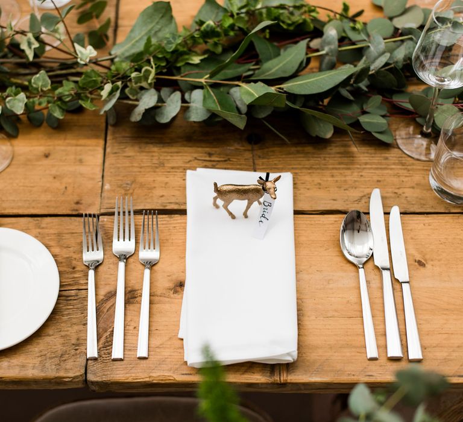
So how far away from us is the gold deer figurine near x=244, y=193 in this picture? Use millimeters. Somewhere near 861mm.
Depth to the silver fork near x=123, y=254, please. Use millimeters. Roughly 876mm.
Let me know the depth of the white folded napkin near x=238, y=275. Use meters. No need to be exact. The depth is 0.85m.
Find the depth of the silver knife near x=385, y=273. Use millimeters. 864mm.
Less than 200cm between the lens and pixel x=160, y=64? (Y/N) Y
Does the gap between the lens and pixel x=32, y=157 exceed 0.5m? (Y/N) Y
